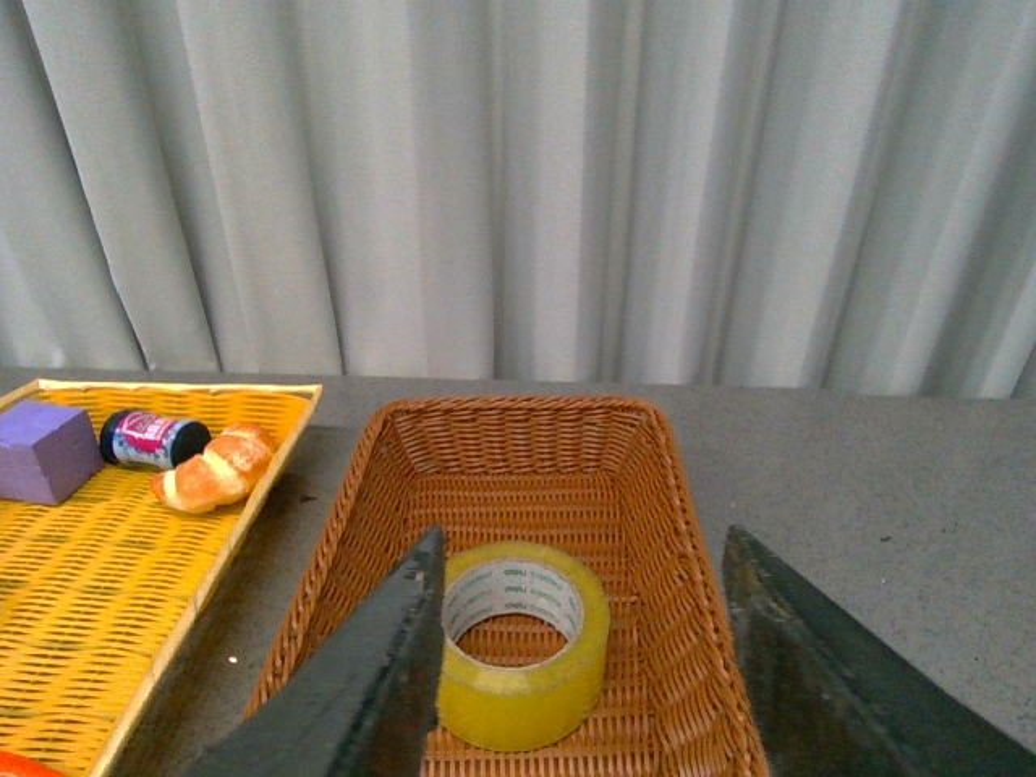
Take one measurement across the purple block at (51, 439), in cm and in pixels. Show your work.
Physical size ≈ 8.3 cm
Edge pixels: (51, 405), (51, 504)
Apparent size = 504 - 405 = 99 px
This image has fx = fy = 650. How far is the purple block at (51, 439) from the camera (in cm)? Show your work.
Depth = focal length × physical size / apparent size = 650 × 8.3 / 99 = 54.5 cm
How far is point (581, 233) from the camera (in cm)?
64.2
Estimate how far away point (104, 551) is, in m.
0.485
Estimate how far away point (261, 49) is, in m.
0.556
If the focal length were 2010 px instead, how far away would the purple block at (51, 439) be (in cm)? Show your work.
Depth = focal length × physical size / apparent size = 2010 × 8.3 / 99 = 168.5 cm
